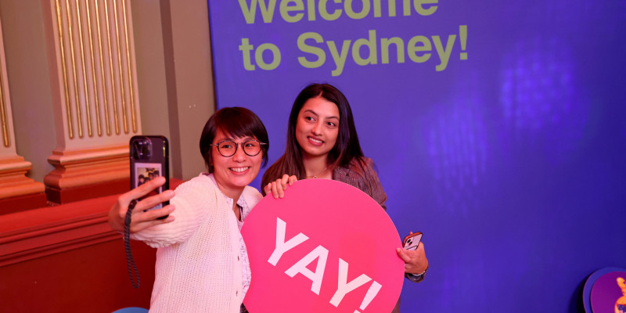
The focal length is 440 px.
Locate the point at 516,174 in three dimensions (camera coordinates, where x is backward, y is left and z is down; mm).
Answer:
(-2596, -1188, 108)

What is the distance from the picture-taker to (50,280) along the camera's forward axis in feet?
5.53

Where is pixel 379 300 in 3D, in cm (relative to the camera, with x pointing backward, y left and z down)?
(-137, -21, 44)

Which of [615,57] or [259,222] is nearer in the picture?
[259,222]

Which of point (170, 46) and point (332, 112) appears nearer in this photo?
point (332, 112)

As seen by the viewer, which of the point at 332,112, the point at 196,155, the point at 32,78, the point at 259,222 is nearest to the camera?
the point at 259,222

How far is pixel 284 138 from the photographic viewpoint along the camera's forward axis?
238cm

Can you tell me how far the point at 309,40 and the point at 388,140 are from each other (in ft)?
2.29

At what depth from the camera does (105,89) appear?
79.9 inches

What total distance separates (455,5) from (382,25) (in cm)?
43

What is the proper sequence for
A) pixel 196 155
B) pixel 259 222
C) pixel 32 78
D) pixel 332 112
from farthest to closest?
pixel 196 155 → pixel 32 78 → pixel 332 112 → pixel 259 222

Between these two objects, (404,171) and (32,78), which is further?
(404,171)

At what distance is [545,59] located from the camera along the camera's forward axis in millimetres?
2533

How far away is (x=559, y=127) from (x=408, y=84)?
939mm

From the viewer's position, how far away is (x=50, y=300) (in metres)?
1.69

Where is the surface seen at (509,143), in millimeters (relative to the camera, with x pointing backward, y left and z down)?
(-2564, -1137, -75)

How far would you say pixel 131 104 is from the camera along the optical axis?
6.98 feet

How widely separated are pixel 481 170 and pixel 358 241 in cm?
148

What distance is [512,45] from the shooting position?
2502mm

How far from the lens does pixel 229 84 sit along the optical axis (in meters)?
2.29

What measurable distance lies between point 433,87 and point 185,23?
53.8 inches

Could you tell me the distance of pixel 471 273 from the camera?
266 centimetres

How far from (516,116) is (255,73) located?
1504mm
